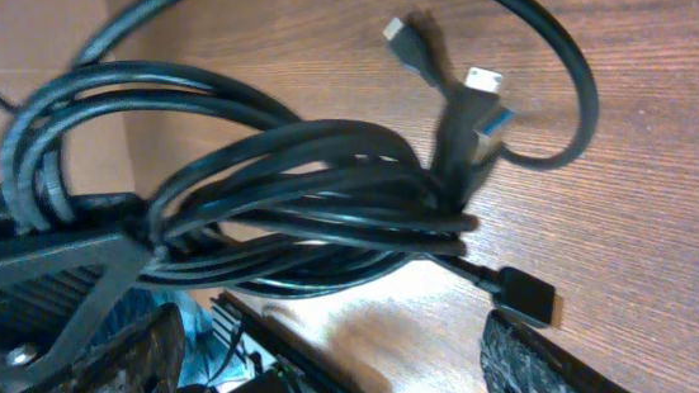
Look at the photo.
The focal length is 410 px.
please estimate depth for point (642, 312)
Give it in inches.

8.3 inches

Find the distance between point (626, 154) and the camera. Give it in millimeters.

200 millimeters

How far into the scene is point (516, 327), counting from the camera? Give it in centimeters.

8.2 centimeters

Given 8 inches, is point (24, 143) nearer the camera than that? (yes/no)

yes

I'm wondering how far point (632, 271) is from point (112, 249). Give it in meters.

0.232 meters

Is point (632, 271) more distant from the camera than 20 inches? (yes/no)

no

